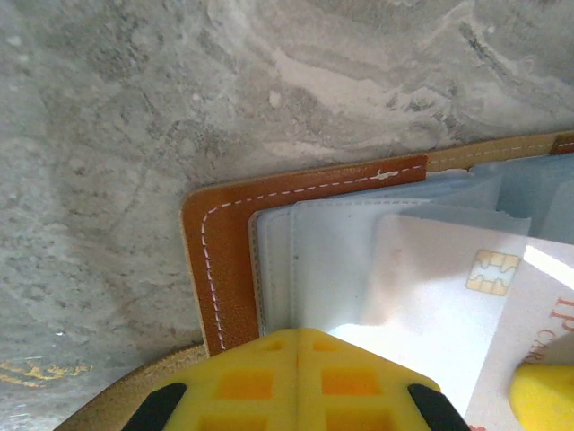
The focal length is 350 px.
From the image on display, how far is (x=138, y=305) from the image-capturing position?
0.256 ft

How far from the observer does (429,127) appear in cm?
8.5

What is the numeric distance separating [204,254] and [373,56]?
0.176ft

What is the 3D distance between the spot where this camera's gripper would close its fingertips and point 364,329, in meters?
0.019

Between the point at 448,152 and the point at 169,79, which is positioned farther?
the point at 448,152

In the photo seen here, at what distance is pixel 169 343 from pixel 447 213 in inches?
2.94

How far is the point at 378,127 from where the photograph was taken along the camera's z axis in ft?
0.262

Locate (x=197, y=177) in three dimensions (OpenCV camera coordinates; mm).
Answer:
(-19, -8, 70)

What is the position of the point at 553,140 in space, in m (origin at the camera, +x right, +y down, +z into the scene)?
(0.073, -0.021, 0.097)

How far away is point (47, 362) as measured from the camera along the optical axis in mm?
76

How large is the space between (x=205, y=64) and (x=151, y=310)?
0.054 meters

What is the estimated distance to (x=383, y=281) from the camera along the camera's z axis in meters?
0.089

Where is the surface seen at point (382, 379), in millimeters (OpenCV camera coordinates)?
(17, 30, 64)

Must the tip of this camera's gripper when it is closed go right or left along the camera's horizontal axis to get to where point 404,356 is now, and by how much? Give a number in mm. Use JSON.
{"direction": "right", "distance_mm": 32}

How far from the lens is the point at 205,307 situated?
0.257 ft

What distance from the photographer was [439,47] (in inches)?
3.00

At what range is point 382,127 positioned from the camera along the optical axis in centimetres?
8.0

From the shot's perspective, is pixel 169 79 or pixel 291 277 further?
pixel 291 277

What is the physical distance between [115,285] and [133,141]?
0.031m

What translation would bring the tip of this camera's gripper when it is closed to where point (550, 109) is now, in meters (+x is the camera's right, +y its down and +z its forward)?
(0.071, -0.065, 0.005)

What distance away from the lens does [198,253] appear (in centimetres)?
7.2

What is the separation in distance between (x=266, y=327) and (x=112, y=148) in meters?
0.053

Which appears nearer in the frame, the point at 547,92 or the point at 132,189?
the point at 132,189

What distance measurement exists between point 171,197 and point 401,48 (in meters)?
0.056
